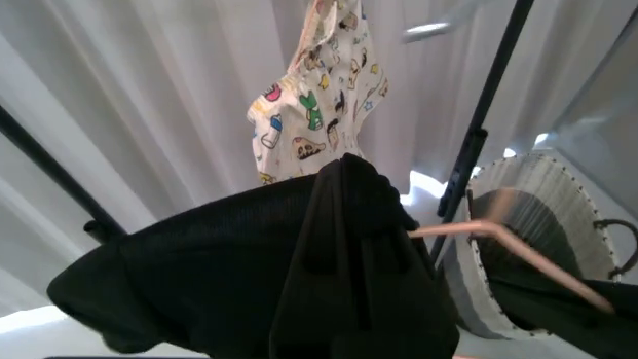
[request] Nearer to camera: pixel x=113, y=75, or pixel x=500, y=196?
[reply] pixel x=113, y=75
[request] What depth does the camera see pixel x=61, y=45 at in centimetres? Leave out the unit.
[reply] 80.1
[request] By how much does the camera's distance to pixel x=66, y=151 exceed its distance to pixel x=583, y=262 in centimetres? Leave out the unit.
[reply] 18.1
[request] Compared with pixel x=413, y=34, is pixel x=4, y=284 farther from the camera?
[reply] Yes.
